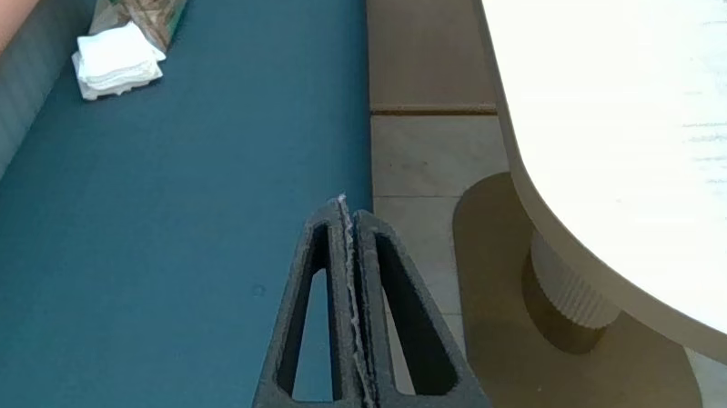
Out of the spot at 521,254 and the spot at 120,223, closest to the camera is the spot at 120,223.
The estimated depth of the spot at 108,155 from the camera is 31 in.
The camera sees the spot at 538,323 at a depth of 44 in.
When the spot at 489,273 and the spot at 683,294 are compared by camera distance, the farther is the spot at 489,273.
The distance between the lens and the spot at 233,84 is 36 in.
